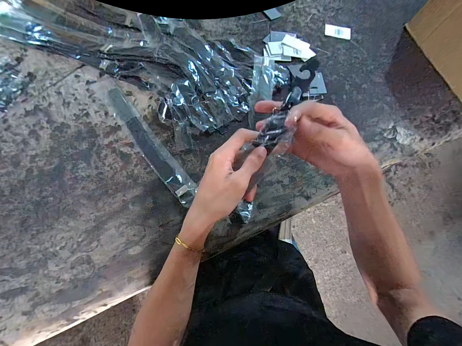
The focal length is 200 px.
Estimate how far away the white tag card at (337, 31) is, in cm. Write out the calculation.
Edge pixels: (324, 29), (350, 34)
Real span ≈ 7.4 cm
Span in pixels = √((350 − 324)² + (34 − 29)²) = 26 px
Distance from the camera = focal length × real span / span in pixels = 200 × 7.4 / 26 = 56.9 cm
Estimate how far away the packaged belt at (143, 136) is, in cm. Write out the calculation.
Edge pixels: (101, 85), (192, 200)
Real span ≈ 33.2 cm
Span in pixels = √((192 − 101)² + (200 − 85)²) = 147 px
Distance from the camera = focal length × real span / span in pixels = 200 × 33.2 / 147 = 45.2 cm
